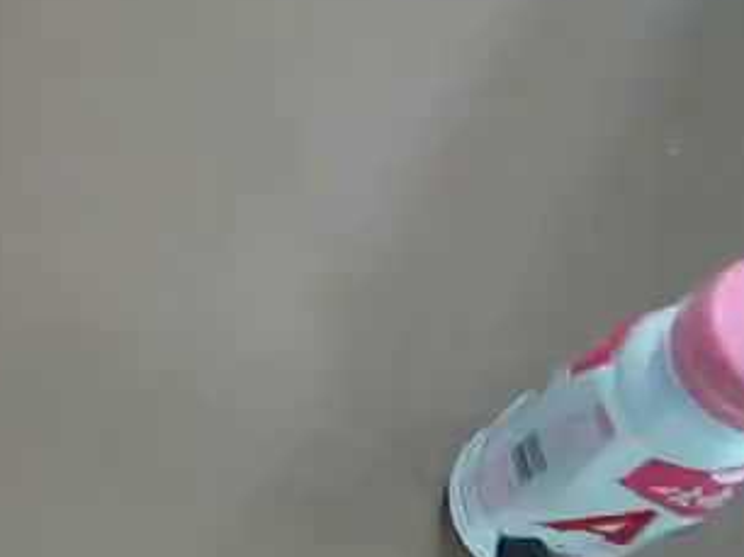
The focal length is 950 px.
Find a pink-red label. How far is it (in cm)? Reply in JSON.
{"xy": [682, 490], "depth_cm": 25.9}
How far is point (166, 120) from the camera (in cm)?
46.9
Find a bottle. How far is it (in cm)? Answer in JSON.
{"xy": [645, 434], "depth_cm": 25.2}
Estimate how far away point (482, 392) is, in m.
0.420
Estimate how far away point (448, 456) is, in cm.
40.6
